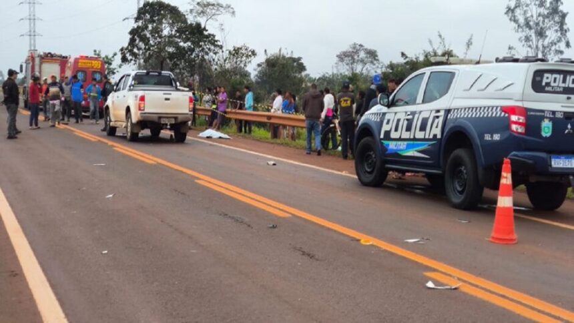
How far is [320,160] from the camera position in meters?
16.4

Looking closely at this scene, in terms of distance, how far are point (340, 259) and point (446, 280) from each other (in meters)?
1.15

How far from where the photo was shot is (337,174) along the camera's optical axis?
13.9 meters

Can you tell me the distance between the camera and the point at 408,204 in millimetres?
10297

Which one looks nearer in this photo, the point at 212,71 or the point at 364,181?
the point at 364,181

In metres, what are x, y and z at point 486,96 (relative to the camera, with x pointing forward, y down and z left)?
(9.30, -0.90, -2.77)

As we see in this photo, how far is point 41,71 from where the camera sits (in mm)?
39531

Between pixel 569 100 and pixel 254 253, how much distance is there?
492 centimetres

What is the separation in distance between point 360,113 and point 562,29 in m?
49.8

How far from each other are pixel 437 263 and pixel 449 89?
4210mm

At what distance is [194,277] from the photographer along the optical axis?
614 cm

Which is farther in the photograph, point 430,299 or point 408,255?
point 408,255

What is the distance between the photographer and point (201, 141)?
20781 mm

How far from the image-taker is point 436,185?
1232cm

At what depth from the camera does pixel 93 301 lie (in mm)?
5504

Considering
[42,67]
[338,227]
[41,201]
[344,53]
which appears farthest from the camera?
[344,53]

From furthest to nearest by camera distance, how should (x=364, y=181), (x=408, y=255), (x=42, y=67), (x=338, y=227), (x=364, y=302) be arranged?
(x=42, y=67), (x=364, y=181), (x=338, y=227), (x=408, y=255), (x=364, y=302)

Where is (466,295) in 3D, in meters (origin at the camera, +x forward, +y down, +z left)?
(5.64, 1.13, -1.51)

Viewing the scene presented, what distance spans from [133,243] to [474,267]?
3626 millimetres

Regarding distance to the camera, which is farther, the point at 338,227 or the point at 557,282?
the point at 338,227

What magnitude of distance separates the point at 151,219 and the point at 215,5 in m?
37.1

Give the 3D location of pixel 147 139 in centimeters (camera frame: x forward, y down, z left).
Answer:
(2123, -71, 440)

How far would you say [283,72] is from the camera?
44.9 meters
